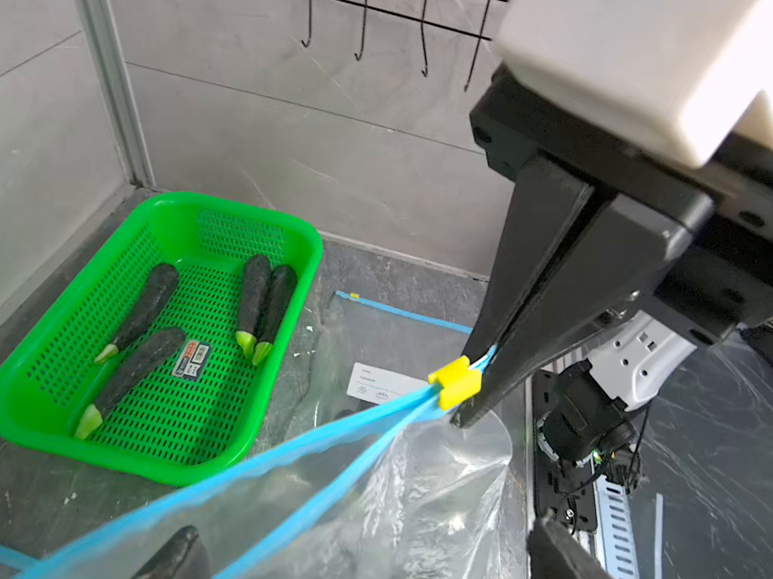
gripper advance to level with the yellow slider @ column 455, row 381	1.8 inches
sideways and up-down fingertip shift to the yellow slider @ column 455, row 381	right: 1.0 inches and up: 0.4 inches
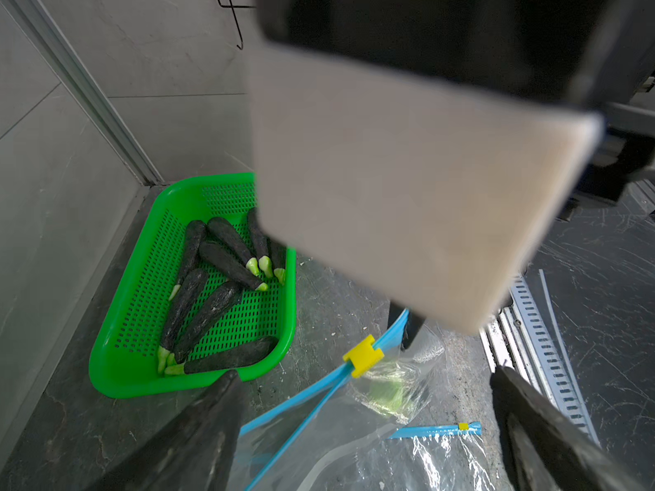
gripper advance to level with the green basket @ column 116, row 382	6.9 inches
